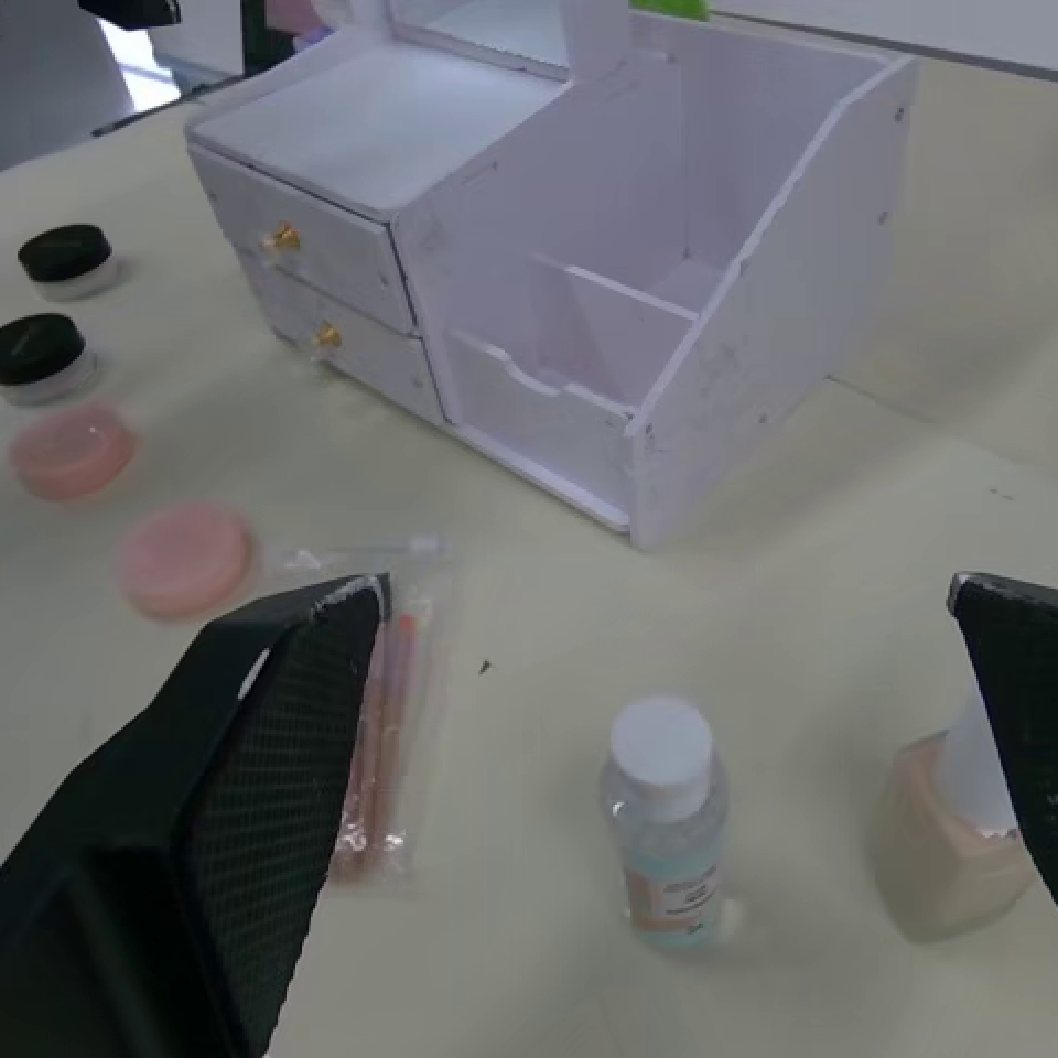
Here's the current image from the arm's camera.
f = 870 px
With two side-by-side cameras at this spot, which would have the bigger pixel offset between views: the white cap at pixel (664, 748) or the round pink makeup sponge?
the white cap

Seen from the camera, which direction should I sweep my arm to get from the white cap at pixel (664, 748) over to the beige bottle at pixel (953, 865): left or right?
right

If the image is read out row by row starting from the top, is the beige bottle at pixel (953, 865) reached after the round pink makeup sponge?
yes

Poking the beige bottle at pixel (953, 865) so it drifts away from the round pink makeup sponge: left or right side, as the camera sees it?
left

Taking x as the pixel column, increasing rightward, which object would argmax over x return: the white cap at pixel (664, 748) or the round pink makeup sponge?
the white cap

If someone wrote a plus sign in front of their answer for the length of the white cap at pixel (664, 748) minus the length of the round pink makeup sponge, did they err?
yes

